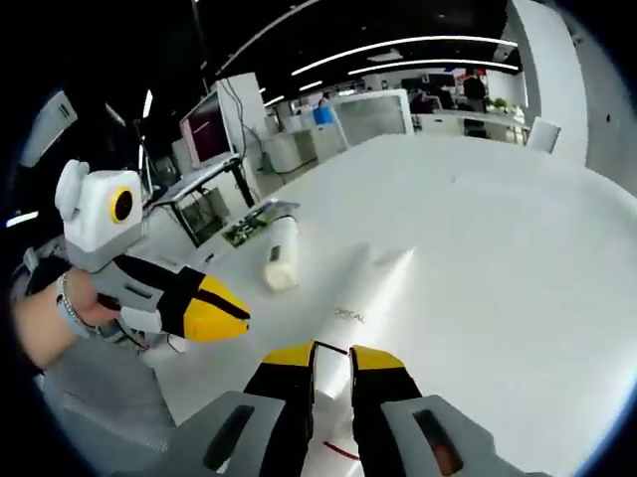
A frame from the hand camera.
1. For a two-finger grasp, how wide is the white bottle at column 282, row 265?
1.4 inches
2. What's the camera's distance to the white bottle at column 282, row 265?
8.9 inches
